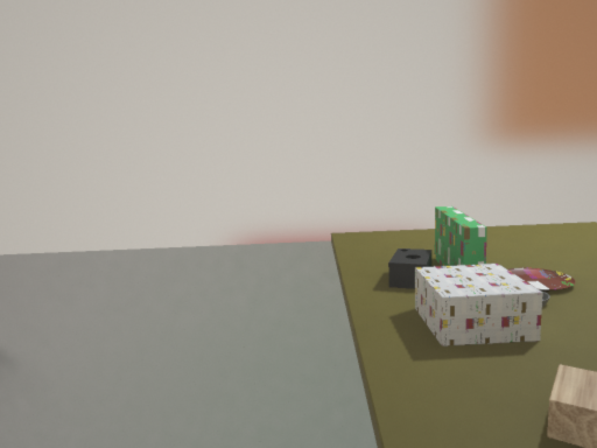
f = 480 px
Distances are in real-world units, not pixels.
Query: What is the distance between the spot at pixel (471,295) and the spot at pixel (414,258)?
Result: Approx. 0.314 m.
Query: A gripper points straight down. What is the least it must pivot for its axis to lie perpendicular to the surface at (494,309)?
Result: Approx. 90 degrees.
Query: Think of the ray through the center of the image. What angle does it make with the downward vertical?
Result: Approx. 79 degrees.
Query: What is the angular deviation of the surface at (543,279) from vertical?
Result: Approx. 88 degrees.
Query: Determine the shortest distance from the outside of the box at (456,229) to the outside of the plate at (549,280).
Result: Approx. 0.040 m.
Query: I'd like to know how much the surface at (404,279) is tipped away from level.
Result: Approx. 90 degrees.
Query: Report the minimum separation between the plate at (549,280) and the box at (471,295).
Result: Approx. 0.086 m.
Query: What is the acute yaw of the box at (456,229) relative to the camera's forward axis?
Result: Approx. 4 degrees.
